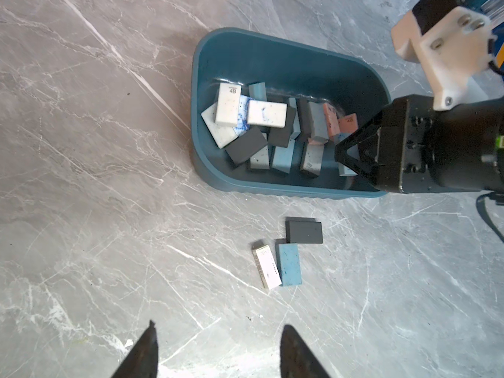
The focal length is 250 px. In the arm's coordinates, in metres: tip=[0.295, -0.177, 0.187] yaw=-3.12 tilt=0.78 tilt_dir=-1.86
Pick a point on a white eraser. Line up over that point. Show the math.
White eraser: pixel (267, 267)
Where the gripper would land: (173, 297)
Gap right in the picture ≈ 0.100 m
Gap up in the picture ≈ 0.027 m
Picture right, in the arm's axes = (cos(yaw), sin(yaw)) = (cos(-3.12), sin(-3.12)) = (-1.000, -0.022)
Picture up, in the arm's axes = (-sin(yaw), cos(yaw)) = (0.022, -1.000)
Move = gap right · picture right + gap up · picture up = 0.100 · (-1.000, -0.022) + 0.027 · (0.022, -1.000) = (-0.099, -0.029) m
Target = tip + move = (0.295, -0.177) + (-0.099, -0.029) = (0.196, -0.206) m
Distance to move = √((-0.099)² + (-0.029)²) = 0.103 m
Lined up before moving (within 0.02 m)? 0.103 ≥ 0.02, so no
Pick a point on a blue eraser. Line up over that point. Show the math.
Blue eraser: pixel (289, 264)
Where the gripper would land: (173, 297)
Gap right in the picture ≈ 0.129 m
Gap up in the picture ≈ 0.030 m
Picture right, in the arm's axes = (cos(yaw), sin(yaw)) = (cos(-3.12), sin(-3.12)) = (-1.000, -0.022)
Picture up, in the arm's axes = (-sin(yaw), cos(yaw)) = (0.022, -1.000)
Move = gap right · picture right + gap up · picture up = 0.129 · (-1.000, -0.022) + 0.030 · (0.022, -1.000) = (-0.128, -0.033) m
Target = tip + move = (0.295, -0.177) + (-0.128, -0.033) = (0.167, -0.210) m
Distance to move = √((-0.128)² + (-0.033)²) = 0.132 m
Lined up before moving (within 0.02 m)? 0.132 ≥ 0.02, so no
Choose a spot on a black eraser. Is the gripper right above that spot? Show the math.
Black eraser: pixel (304, 230)
Where the gripper would land: (173, 297)
Gap right in the picture ≈ 0.150 m
Gap up in the picture ≈ 0.067 m
Picture right, in the arm's axes = (cos(yaw), sin(yaw)) = (cos(-3.12), sin(-3.12)) = (-1.000, -0.022)
Picture up, in the arm's axes = (-sin(yaw), cos(yaw)) = (0.022, -1.000)
Move = gap right · picture right + gap up · picture up = 0.150 · (-1.000, -0.022) + 0.067 · (0.022, -1.000) = (-0.149, -0.070) m
Target = tip + move = (0.295, -0.177) + (-0.149, -0.070) = (0.146, -0.247) m
Distance to move = √((-0.149)² + (-0.070)²) = 0.165 m
Lined up (within 0.02 m)? 0.165 ≥ 0.02, so no
